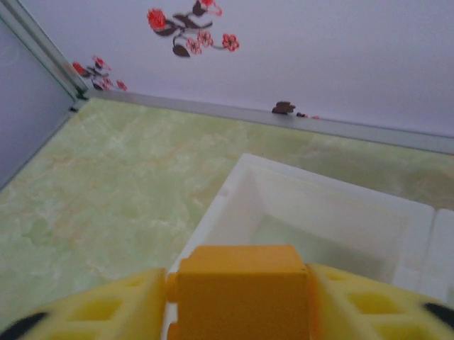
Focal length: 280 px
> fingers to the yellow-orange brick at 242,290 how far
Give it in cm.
1.3 cm
